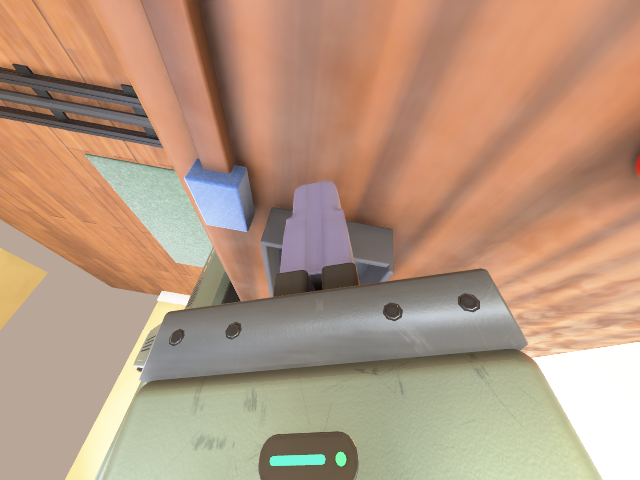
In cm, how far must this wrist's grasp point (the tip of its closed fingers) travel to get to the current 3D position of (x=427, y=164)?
6.9

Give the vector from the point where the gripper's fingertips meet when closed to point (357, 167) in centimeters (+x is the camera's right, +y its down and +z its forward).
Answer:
(2.2, -3.0, 2.1)

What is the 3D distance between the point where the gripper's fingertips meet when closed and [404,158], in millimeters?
59

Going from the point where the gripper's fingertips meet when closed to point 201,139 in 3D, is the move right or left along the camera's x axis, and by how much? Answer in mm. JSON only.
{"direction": "left", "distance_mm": 67}

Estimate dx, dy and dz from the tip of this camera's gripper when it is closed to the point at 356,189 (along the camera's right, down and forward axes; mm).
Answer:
(24, -19, 37)

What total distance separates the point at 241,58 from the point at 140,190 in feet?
6.130

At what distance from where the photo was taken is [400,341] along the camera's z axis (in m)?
0.056

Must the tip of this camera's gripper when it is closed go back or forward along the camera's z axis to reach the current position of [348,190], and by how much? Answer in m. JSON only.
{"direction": "forward", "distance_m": 0.039}

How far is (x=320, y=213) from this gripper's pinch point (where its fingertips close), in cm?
3.0

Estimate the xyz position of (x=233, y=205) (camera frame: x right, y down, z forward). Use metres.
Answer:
(-0.058, -0.023, 0.164)

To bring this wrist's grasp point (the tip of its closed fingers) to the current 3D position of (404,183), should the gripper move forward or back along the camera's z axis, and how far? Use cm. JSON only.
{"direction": "forward", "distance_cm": 2.7}

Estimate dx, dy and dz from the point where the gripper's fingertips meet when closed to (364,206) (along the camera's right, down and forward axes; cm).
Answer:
(3.2, -0.9, 5.0)

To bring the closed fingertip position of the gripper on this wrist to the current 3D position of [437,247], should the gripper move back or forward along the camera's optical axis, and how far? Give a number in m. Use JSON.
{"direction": "forward", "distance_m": 0.080}

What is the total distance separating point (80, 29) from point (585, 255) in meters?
1.473

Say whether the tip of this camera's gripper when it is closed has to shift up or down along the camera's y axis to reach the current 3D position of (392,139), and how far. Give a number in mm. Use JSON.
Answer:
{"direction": "up", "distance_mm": 39}

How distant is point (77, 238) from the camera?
238.0 cm

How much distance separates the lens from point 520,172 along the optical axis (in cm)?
13.9

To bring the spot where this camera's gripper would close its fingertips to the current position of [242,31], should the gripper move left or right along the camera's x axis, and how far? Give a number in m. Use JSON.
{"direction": "left", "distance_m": 0.034}

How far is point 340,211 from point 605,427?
148.6 centimetres

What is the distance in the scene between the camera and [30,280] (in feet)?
10.883
